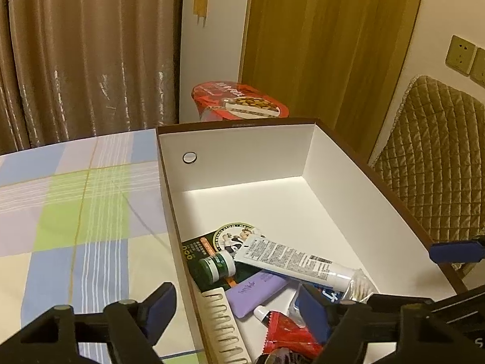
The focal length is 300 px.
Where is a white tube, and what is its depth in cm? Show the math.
Location: (292, 259)
Edges: (291, 278), (299, 251)
Apparent size = sqrt((299 - 291)^2 + (278 - 251)^2) = 28 px
True size ≈ 3.1 cm
Depth = focal length * true size / apparent size = 300 * 3.1 / 28 = 33.2 cm
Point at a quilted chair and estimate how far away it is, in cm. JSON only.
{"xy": [456, 161], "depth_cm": 56.2}
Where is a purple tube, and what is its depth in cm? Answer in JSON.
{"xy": [253, 289], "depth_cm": 32.1}
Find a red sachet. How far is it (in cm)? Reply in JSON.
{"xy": [290, 333], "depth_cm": 26.8}
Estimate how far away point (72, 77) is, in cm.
115.6
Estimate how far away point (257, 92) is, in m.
0.542
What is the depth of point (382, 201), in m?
0.329
